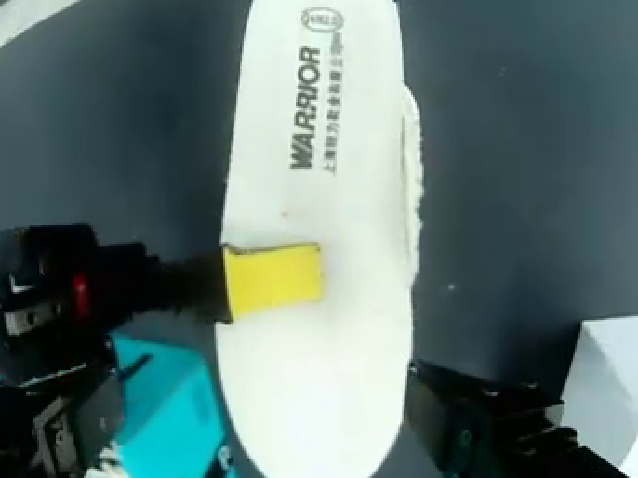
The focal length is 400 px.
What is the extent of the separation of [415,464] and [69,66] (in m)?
0.586

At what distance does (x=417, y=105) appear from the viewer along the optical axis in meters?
0.282

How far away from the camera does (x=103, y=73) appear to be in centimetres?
32.6

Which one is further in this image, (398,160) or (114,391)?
(398,160)

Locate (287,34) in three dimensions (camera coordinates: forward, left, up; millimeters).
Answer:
(147, 11, 84)

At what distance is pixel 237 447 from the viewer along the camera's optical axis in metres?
0.436

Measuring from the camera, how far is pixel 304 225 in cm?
15.5

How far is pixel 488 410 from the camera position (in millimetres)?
70

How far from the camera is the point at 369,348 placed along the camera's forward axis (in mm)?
160

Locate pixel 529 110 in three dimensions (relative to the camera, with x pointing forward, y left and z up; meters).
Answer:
(0.263, -0.166, 0.096)

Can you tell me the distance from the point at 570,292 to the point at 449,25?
24.3 cm

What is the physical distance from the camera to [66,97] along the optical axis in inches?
13.52

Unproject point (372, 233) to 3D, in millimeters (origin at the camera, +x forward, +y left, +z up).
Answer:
(155, -21, 2)

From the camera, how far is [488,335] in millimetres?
324

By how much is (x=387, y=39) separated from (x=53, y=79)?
1.281 feet

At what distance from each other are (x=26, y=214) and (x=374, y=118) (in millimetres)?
474

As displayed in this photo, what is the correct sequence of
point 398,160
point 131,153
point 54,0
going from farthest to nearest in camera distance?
point 54,0 → point 131,153 → point 398,160

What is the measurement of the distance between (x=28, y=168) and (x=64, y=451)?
46.2cm

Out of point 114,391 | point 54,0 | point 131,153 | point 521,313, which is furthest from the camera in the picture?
point 54,0

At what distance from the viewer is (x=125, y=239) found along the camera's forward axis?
377 mm

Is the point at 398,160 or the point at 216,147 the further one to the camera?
the point at 216,147

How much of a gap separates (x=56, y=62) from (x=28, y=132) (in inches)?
3.95

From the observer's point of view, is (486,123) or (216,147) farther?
(216,147)
